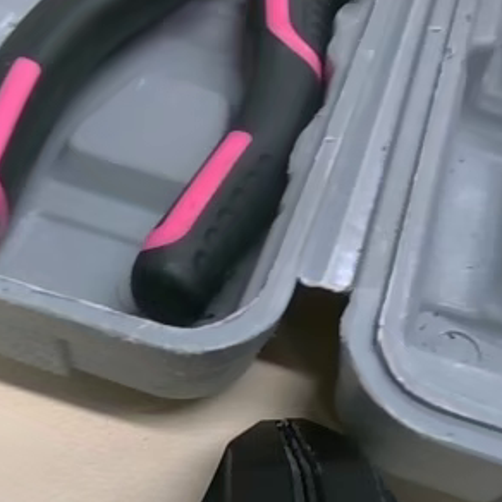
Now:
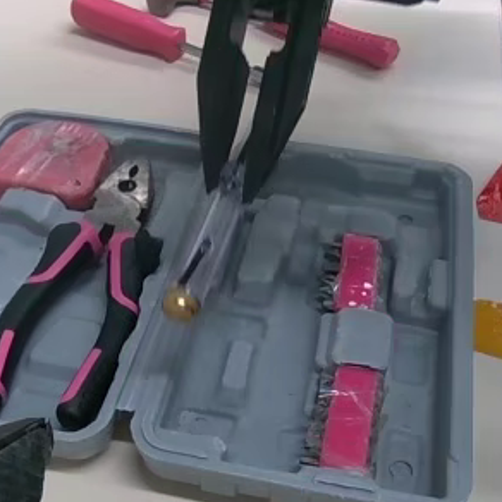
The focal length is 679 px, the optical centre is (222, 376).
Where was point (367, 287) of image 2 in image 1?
out of view
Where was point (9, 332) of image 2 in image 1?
[29, 65]
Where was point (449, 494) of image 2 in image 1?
out of view
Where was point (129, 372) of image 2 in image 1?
[325, 196]
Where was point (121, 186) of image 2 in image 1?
out of view
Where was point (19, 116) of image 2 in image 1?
out of view
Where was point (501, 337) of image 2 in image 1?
out of view
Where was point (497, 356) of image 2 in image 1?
out of view
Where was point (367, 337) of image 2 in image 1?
out of view
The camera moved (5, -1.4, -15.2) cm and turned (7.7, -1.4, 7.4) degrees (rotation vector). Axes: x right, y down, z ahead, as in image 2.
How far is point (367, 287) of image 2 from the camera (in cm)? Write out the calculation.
Match in image 1: out of view, so can't triangulate
Estimated depth ≈ 28.8 cm
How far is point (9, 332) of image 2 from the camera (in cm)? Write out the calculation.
Match in image 1: (29, 65)
Lens distortion: small
With the camera's turn undone = (29, 65) rotated by (-7.7, 1.4, -7.4) degrees = (25, 195)
Disparity in y = 195 − 332 = -137 px
Pixels from centre = 195 − 376 = -181 px
Depth = (focal length × move down − pixels from centre × move ahead) ÷ disparity = (679 × (-1.4) − (-181) × (-15.2)) ÷ (-137) = (-950.6 − 2751.2) ÷ (-137) = -3701.8 ÷ (-137) = 27.0 cm
